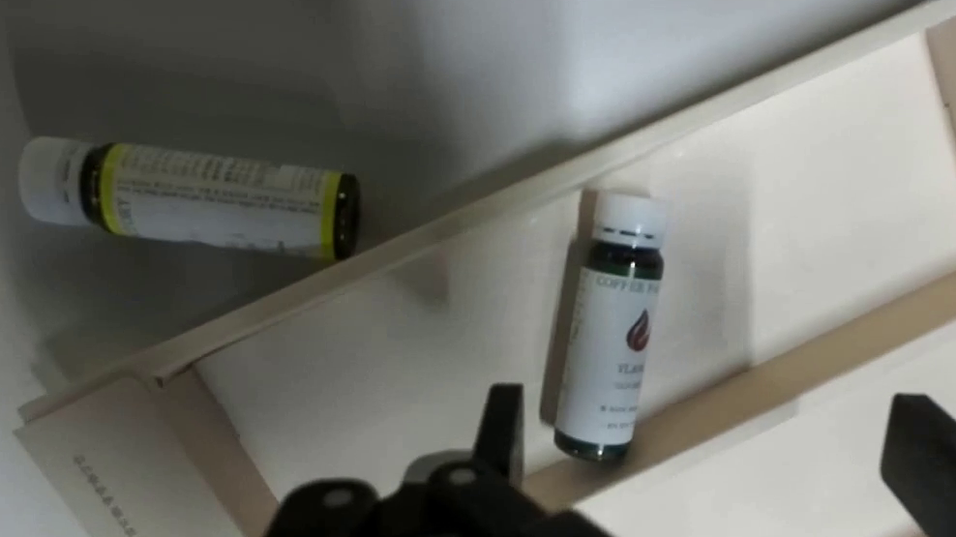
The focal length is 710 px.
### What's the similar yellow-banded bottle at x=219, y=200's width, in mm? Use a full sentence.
The true width of the similar yellow-banded bottle at x=219, y=200 is 23 millimeters.

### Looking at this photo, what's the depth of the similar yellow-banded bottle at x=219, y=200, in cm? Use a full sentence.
From the viewpoint of this photo, the similar yellow-banded bottle at x=219, y=200 is 17.8 centimeters away.

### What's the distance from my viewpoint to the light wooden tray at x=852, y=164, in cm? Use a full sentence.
The light wooden tray at x=852, y=164 has a depth from the camera of 21.8 centimeters.

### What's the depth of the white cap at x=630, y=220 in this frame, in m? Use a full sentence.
The camera sees the white cap at x=630, y=220 at a depth of 0.204 meters.

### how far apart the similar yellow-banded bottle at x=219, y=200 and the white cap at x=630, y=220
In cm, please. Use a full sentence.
The white cap at x=630, y=220 lies at a distance from the similar yellow-banded bottle at x=219, y=200 of about 10.8 centimeters.

